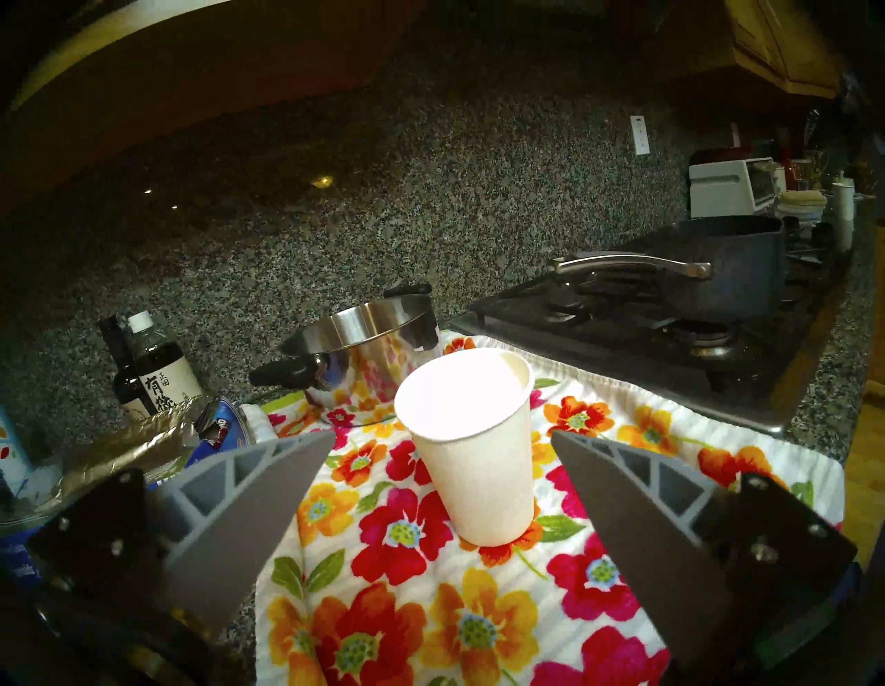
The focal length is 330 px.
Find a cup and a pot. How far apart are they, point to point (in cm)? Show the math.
Cup: at (462, 406), depth ≈ 22.2 cm
Pot: at (348, 360), depth ≈ 33.4 cm
Gap in the image plane ≈ 11.0 cm
Depth gap = 33.4 - 22.2 = 11.2 cm
Straight-line distance = sqrt(gap in the image plane^2 + depth gap^2) = sqrt(11.0^2 + 11.2^2) = 15.7 cm
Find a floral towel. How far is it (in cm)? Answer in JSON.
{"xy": [373, 594], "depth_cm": 19.2}
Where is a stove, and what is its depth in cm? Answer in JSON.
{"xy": [603, 322], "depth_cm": 43.4}
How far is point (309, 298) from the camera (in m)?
0.571
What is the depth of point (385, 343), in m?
0.341
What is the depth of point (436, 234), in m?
0.651
